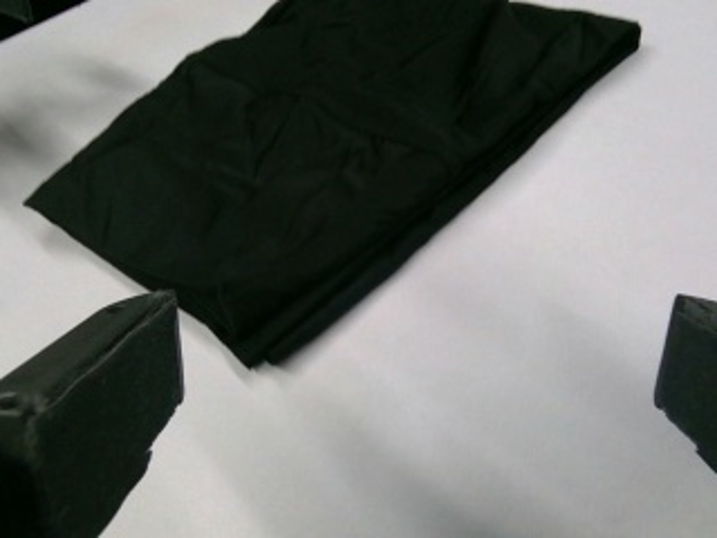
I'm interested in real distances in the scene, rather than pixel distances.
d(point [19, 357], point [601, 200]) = 9.5 inches
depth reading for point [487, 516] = 4.9 inches
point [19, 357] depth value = 7.9 inches
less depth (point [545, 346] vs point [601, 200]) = point [545, 346]
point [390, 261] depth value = 7.3 inches
